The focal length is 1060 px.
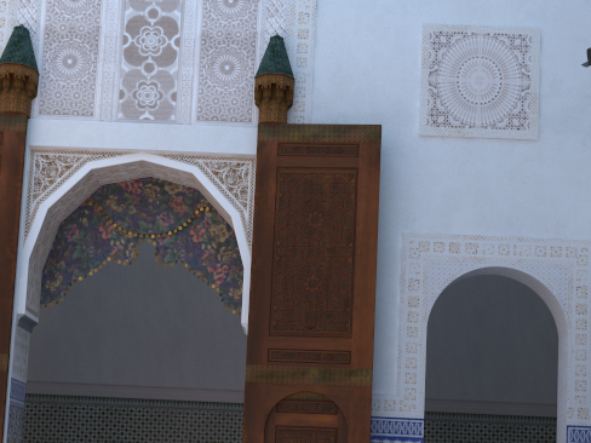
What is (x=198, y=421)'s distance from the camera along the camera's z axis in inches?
276

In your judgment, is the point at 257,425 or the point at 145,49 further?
the point at 145,49

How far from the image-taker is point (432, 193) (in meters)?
5.04

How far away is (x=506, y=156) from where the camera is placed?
16.7 feet

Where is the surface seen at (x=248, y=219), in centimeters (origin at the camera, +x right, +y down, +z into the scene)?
(-22, 0, 501)

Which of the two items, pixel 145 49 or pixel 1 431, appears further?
pixel 145 49

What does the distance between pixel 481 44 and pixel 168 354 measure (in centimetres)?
312

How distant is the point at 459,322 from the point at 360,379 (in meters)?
2.63

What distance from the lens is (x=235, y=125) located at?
511 cm

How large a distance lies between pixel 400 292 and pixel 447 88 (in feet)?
3.29

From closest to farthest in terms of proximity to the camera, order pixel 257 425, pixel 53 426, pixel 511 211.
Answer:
pixel 257 425 < pixel 511 211 < pixel 53 426

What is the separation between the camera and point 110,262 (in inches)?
287

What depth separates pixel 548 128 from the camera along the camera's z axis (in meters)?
5.11

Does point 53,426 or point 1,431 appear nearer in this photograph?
point 1,431

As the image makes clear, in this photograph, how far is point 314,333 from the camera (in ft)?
15.6

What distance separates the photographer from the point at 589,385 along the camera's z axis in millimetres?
4800

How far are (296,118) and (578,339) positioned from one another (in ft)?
5.48

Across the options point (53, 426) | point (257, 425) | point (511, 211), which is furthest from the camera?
point (53, 426)

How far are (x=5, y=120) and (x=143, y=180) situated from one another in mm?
719

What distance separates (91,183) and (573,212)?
230 centimetres

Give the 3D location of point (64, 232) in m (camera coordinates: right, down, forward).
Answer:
(-1.14, 0.06, 5.28)

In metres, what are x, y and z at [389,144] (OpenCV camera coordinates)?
(0.44, -0.35, 5.09)

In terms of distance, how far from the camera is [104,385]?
7084 mm
